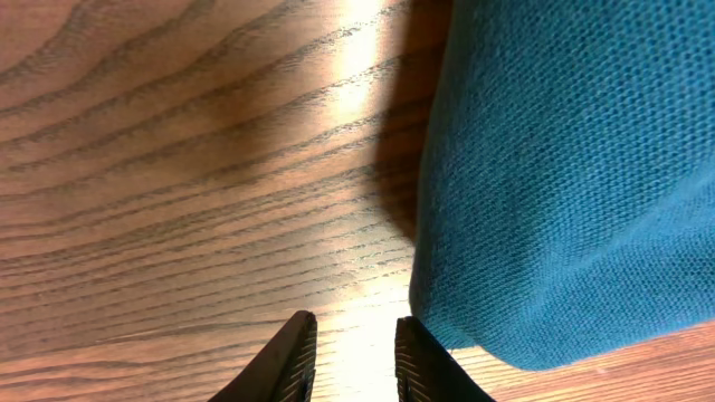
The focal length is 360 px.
Q1. Find the distance between the point at x=112, y=287 and the camera. Report lengths in cm.
A1. Approximately 12.7 cm

Q2. Camera-to-point at x=324, y=88 range (cm)?
A2. Approximately 11.5 cm

Q3. Say whether the point at x=279, y=38 is located less than 14 cm from the camera that shot this.
A3. Yes

Q4. camera distance: the point at x=423, y=37 less than the point at x=671, y=356?
A4. Yes

